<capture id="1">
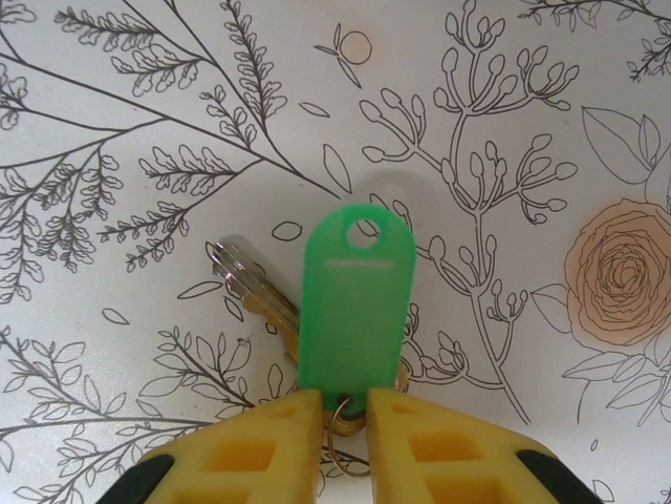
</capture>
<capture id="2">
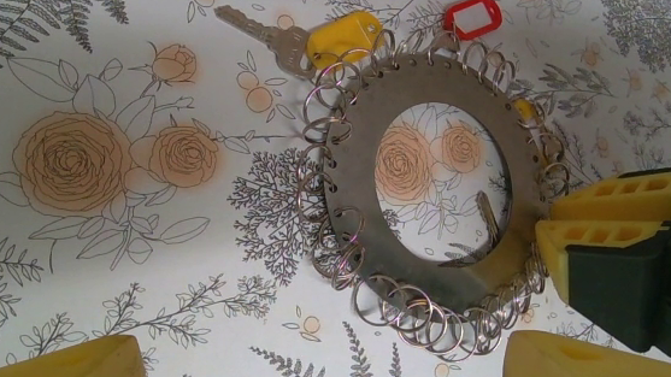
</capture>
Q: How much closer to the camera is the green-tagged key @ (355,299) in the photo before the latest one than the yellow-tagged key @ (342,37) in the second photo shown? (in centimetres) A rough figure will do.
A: 15cm.
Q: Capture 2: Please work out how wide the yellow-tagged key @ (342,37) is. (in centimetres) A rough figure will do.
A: ~2cm.
